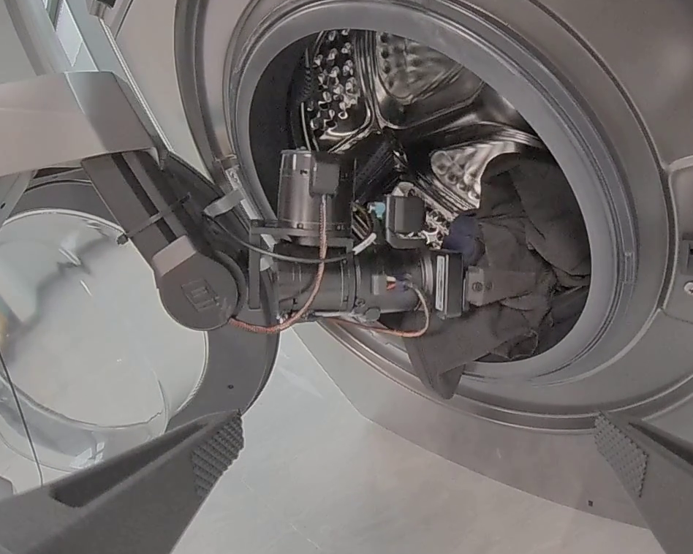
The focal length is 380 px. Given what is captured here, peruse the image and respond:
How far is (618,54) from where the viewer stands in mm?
98

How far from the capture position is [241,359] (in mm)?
450

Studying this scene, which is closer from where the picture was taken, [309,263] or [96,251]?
[309,263]

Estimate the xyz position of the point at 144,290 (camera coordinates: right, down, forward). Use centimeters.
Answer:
(-21.4, 1.8, 38.9)

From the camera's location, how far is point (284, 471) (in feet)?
2.316

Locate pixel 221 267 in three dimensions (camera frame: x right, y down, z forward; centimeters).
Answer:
(-8.1, -0.5, 24.5)

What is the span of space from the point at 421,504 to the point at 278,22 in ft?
2.062

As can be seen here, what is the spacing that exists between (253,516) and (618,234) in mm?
752

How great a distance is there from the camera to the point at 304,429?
2.512 feet

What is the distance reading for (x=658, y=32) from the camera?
82 mm

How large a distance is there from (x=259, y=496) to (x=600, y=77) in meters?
0.802

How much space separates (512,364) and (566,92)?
0.725 feet

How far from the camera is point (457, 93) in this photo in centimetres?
45.1

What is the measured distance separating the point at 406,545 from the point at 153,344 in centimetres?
44.4

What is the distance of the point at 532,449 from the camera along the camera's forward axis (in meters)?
0.355

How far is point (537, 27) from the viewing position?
113 mm

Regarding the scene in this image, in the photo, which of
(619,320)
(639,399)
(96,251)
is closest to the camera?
(619,320)

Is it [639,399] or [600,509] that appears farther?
[600,509]

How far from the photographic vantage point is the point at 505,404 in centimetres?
32.4

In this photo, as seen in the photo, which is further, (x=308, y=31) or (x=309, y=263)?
(x=309, y=263)

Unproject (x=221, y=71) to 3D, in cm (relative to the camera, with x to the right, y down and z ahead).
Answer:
(-10.2, -15.6, 26.8)

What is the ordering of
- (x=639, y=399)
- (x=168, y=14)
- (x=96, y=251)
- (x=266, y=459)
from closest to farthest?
(x=639, y=399) → (x=168, y=14) → (x=96, y=251) → (x=266, y=459)

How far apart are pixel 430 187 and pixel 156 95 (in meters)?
0.415
